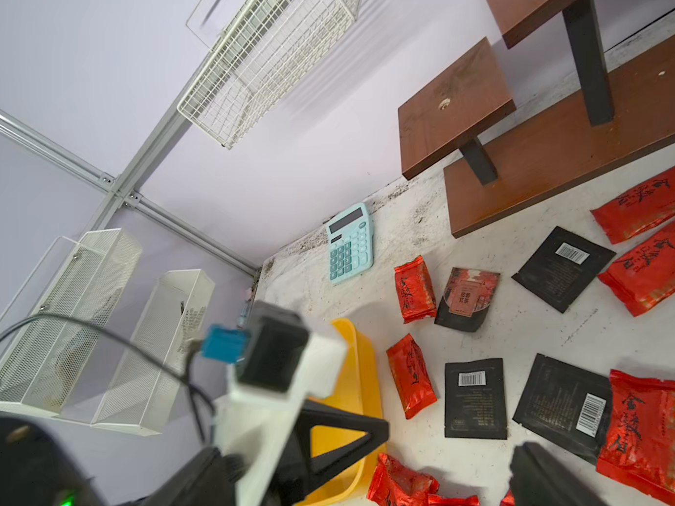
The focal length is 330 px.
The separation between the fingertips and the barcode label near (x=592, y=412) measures 332 millimetres.
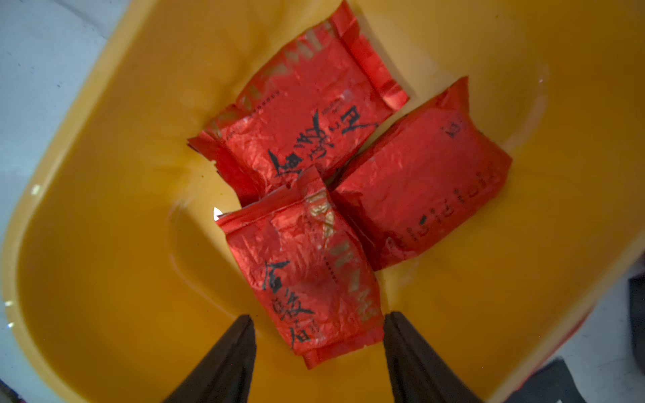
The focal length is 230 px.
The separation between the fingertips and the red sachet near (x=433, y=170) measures 86 millimetres.
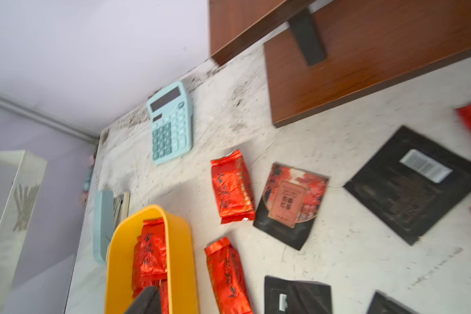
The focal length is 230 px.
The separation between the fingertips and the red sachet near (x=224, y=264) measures 237 millimetres.
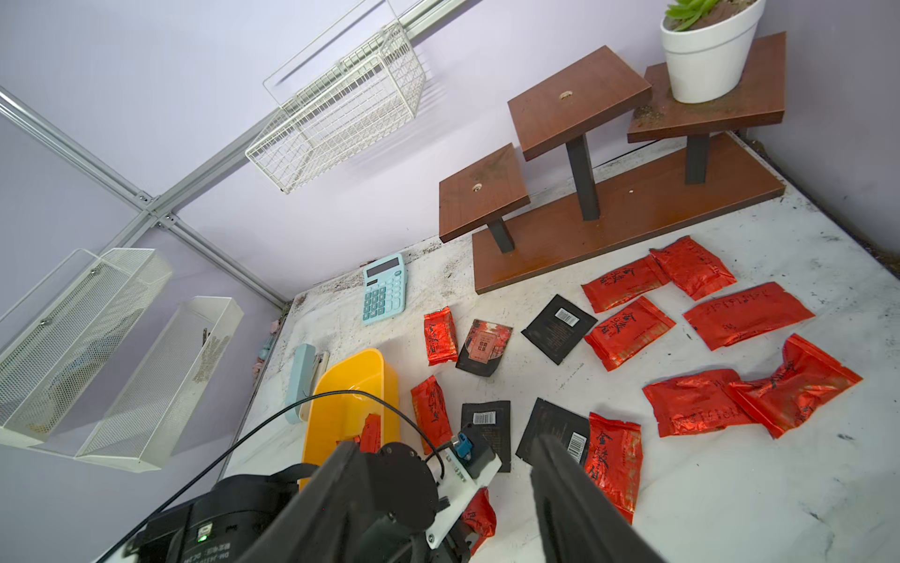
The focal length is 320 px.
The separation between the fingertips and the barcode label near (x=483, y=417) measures 408 millimetres.
